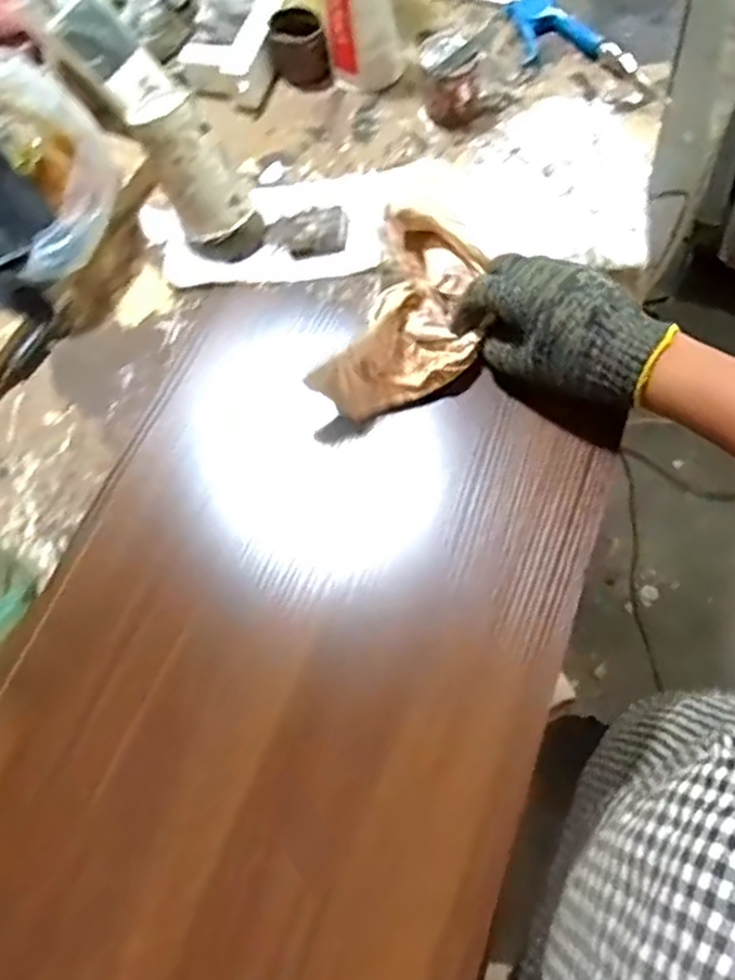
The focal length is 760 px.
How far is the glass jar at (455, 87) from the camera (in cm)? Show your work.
Opposite edges: (444, 30), (456, 129)
Real size ≈ 10.7 cm
Size in pixels = √((456 − 444)² + (129 − 30)²) = 100 px
Depth = focal length × real size ÷ size in pixels = 760 × 10.7 ÷ 100 = 81.3 cm
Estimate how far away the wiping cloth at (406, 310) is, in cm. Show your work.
Opposite edges: (451, 219), (352, 423)
Real size ≈ 16.5 cm
Size in pixels = √((451 − 352)² + (423 − 219)²) = 227 px
Depth = focal length × real size ÷ size in pixels = 760 × 16.5 ÷ 227 = 55.2 cm
